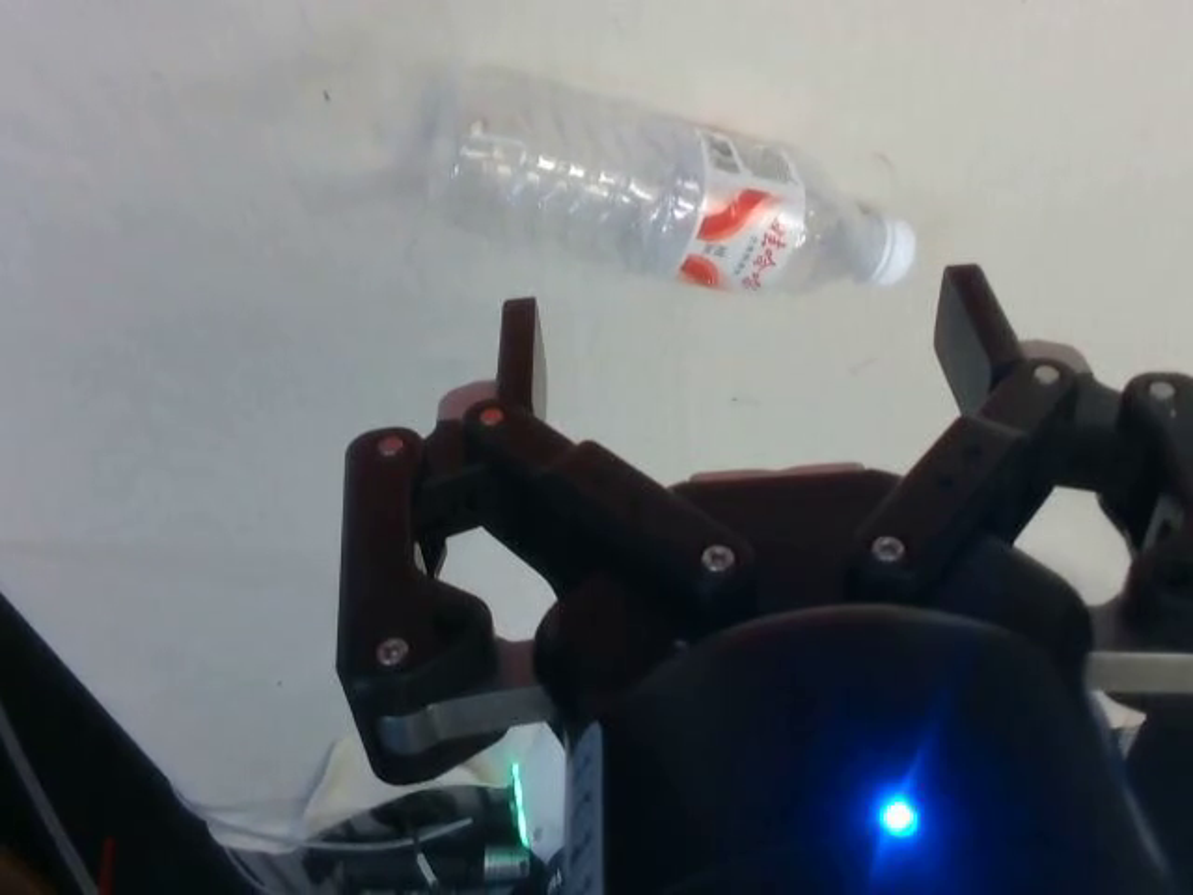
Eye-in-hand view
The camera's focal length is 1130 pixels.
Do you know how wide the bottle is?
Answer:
7 centimeters
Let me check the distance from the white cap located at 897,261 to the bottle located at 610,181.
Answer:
15 centimeters
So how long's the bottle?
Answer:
23 centimeters
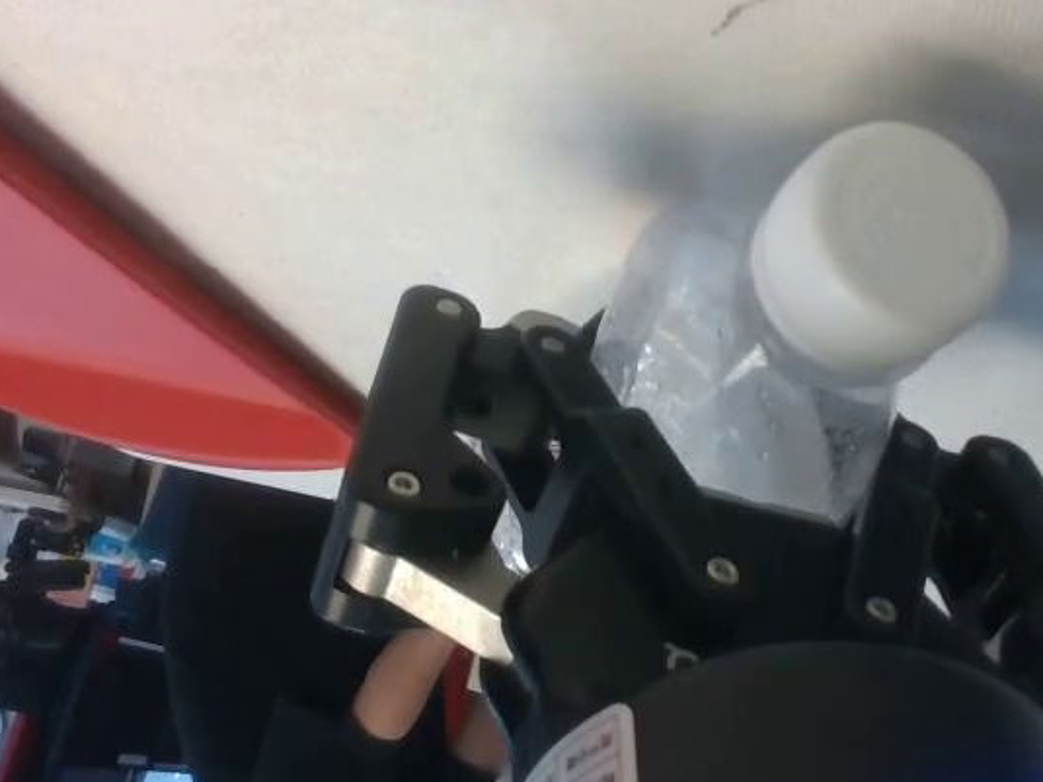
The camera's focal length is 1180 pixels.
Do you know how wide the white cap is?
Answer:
4 centimeters
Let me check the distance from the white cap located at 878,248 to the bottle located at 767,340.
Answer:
4 centimeters
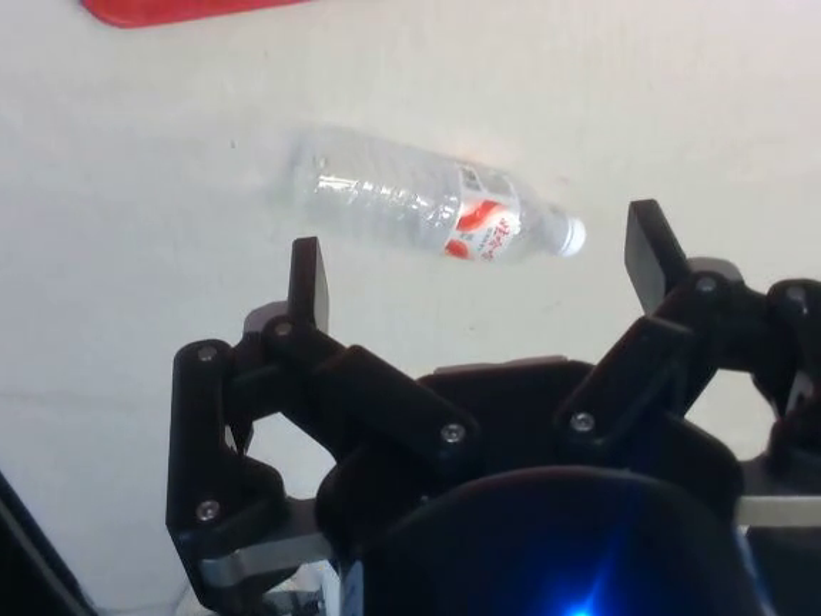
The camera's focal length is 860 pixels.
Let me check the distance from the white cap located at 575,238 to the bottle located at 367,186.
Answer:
18 centimeters
